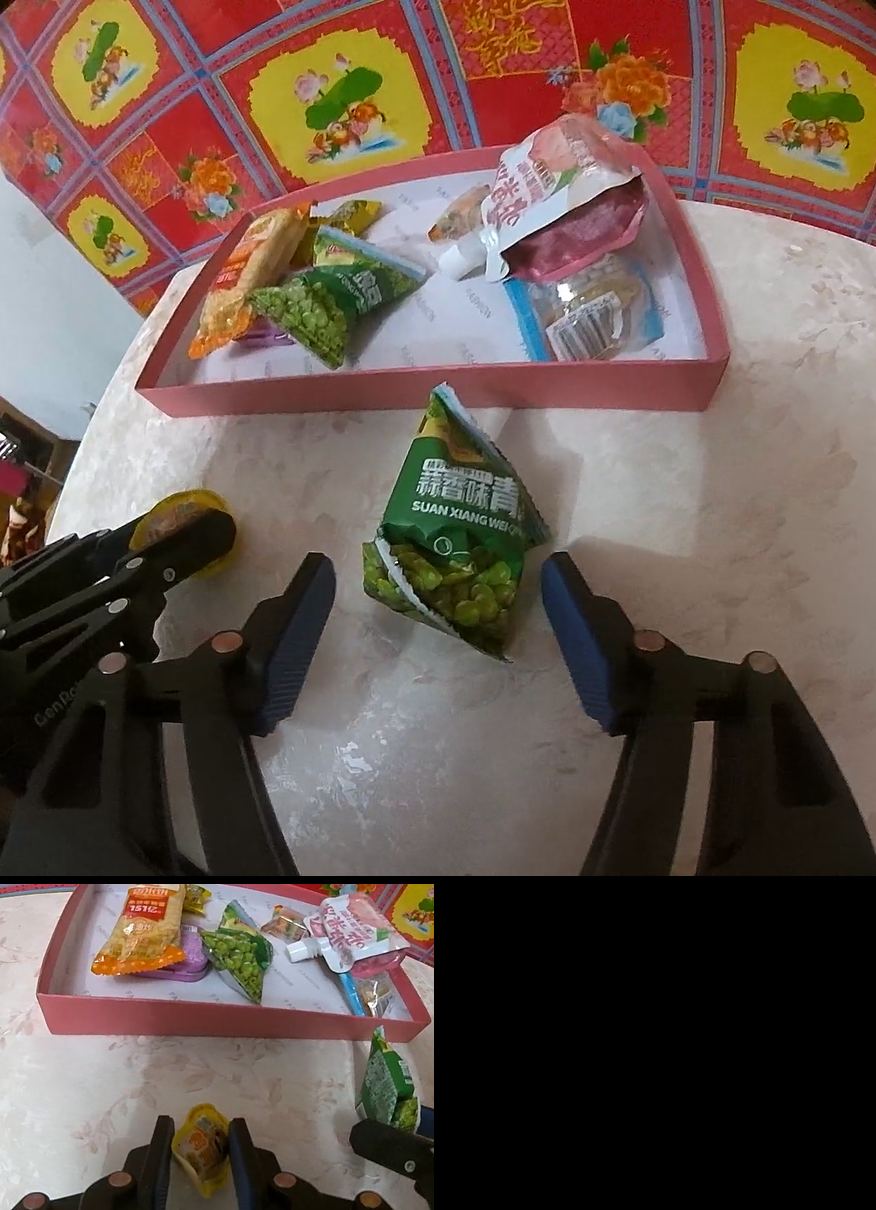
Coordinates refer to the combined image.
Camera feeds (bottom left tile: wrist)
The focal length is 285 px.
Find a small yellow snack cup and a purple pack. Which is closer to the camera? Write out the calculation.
Small yellow snack cup: pixel (203, 1153), depth ≈ 10.4 cm
Purple pack: pixel (191, 957), depth ≈ 17.0 cm
Compare the depths: 10.4 < 17.0
Closer: small yellow snack cup
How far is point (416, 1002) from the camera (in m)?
0.193
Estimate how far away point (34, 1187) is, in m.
0.102
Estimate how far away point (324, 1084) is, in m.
0.162
